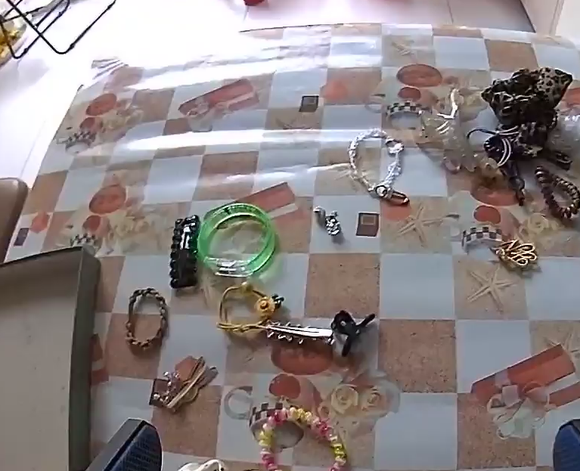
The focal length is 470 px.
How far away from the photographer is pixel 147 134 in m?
0.545

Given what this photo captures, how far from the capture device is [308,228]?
1.427 ft

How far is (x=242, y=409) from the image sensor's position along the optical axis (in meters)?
0.361

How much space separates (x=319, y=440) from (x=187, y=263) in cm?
20.4

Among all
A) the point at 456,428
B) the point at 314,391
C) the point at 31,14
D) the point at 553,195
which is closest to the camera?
the point at 456,428

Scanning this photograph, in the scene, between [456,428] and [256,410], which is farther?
[256,410]

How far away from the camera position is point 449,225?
1.339 feet

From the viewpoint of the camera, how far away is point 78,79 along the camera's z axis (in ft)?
5.389

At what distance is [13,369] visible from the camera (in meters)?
0.418

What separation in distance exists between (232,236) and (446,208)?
8.05 inches

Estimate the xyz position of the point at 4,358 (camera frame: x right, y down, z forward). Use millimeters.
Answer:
(-318, 121, 427)

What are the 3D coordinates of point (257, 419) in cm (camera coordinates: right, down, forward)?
(-2.9, 14.6, 35.4)

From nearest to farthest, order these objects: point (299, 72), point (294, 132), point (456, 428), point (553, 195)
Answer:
point (456, 428), point (553, 195), point (294, 132), point (299, 72)

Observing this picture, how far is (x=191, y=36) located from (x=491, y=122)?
56.17 inches

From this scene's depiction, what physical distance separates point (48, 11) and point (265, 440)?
82.04 inches

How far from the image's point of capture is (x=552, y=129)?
418mm

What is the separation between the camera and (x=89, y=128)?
22.84 inches

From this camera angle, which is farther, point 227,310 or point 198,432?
point 227,310

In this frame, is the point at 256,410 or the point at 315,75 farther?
the point at 315,75

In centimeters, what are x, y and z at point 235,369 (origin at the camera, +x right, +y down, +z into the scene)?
(-4.8, 11.1, 38.0)

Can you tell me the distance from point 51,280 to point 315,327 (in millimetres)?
296

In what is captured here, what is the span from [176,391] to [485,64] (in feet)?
1.597

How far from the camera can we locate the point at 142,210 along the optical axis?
19.22 inches
